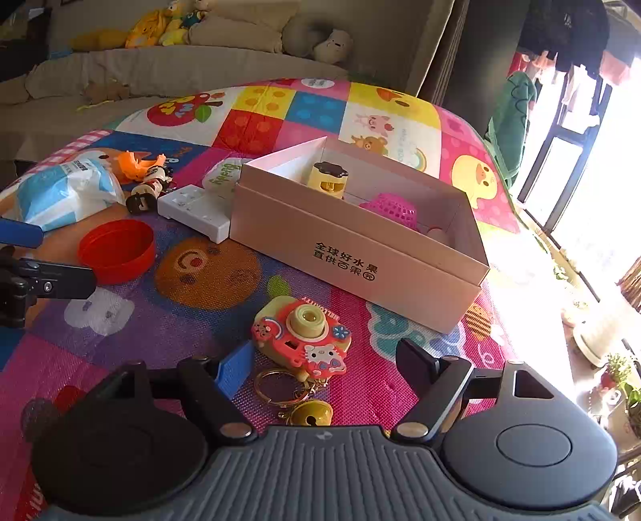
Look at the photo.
[INFO] range to the yellow toy at (329, 178): 32.0 centimeters.
[INFO] viewer distance to the play mat at (192, 321): 17.0 centimeters.
[INFO] farthest of the point at (435, 196) and the gold bell at (311, 415): The point at (435, 196).
[INFO] distance from the point at (535, 192) to the play mat at (192, 321): 338.3 centimeters.
[INFO] measured depth of the point at (535, 192): 249.6 centimeters.
